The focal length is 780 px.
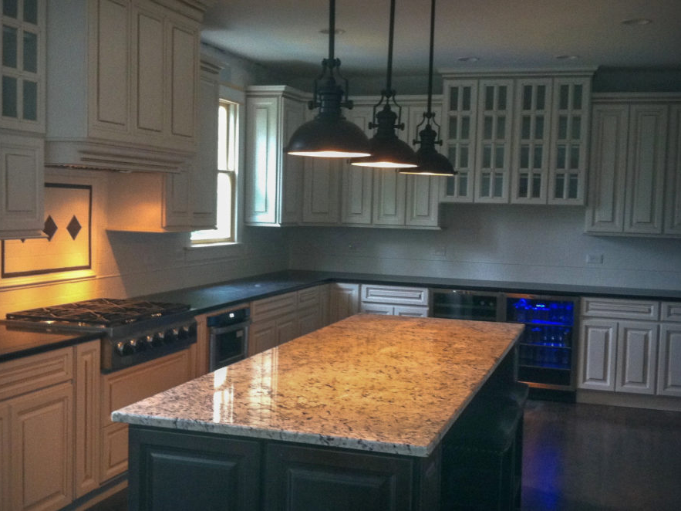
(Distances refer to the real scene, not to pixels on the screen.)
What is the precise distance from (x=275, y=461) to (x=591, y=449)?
11.3 feet

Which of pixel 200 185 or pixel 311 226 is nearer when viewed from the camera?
pixel 200 185

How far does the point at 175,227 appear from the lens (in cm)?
483

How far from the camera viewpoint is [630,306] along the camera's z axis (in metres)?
6.07

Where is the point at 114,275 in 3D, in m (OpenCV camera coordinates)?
(-1.42, 0.13, 4.84)

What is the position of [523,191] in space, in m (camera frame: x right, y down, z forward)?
(1.52, -0.53, 6.46)

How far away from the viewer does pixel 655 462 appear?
15.8 feet

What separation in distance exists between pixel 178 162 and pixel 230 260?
1836 millimetres

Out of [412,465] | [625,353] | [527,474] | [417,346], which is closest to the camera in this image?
[412,465]

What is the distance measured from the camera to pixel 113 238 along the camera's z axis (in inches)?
190

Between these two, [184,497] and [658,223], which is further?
[658,223]

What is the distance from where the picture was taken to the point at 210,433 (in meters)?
2.24

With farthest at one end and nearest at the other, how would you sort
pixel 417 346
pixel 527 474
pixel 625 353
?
pixel 625 353 → pixel 527 474 → pixel 417 346

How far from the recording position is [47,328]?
3.70 metres

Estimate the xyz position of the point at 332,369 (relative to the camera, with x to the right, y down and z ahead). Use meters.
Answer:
(-0.03, 0.44, 2.97)

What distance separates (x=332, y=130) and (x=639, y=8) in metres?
2.78

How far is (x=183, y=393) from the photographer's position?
2556mm

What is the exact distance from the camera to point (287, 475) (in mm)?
2201

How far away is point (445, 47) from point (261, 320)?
2.39m

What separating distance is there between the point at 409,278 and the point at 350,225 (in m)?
0.71

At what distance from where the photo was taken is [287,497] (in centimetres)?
222

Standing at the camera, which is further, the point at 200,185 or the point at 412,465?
the point at 200,185

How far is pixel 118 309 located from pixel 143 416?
203 centimetres
